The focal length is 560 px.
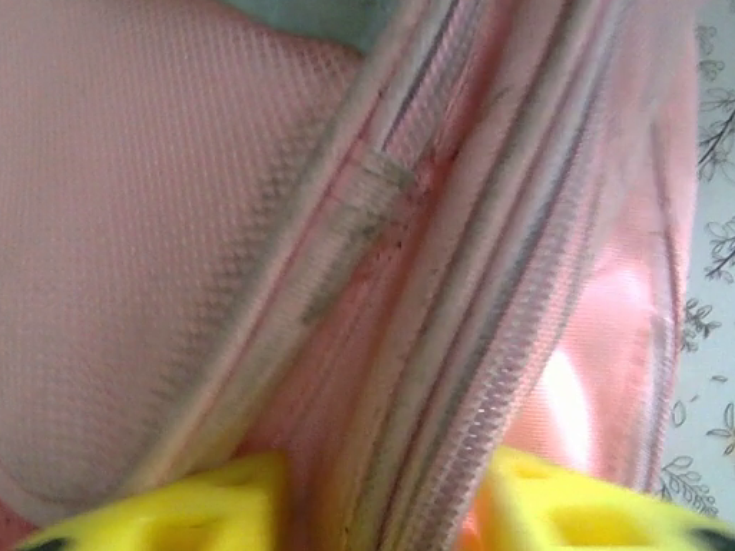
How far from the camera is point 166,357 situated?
93mm

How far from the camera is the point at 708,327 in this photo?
6.07 inches

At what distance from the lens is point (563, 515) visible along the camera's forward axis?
0.072 meters

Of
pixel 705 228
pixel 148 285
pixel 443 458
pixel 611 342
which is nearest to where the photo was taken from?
pixel 443 458

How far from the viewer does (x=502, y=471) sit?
0.080 meters

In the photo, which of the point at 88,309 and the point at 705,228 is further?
the point at 705,228

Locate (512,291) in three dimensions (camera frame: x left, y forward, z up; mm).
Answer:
(-19, 73, -2)

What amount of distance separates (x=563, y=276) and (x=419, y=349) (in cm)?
2.2

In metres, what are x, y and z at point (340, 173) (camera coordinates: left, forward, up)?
(0.004, 0.087, 0.016)

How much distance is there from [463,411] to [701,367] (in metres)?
0.113

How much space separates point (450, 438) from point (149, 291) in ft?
0.192

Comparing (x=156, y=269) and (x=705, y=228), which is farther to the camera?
(x=705, y=228)

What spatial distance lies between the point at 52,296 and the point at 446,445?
0.259 ft

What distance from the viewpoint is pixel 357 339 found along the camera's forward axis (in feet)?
0.277

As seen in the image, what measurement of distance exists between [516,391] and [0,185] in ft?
0.370

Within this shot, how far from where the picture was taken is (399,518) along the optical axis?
0.236 feet

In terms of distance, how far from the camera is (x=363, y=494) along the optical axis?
2.94 inches

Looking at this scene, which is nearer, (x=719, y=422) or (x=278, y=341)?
(x=278, y=341)

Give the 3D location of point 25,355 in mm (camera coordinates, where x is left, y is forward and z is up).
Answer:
(64, 103, -15)

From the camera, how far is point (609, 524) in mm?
72

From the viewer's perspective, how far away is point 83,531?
0.068 metres

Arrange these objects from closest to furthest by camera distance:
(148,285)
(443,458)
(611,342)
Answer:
(443,458), (148,285), (611,342)

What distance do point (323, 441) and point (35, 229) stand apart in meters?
0.074
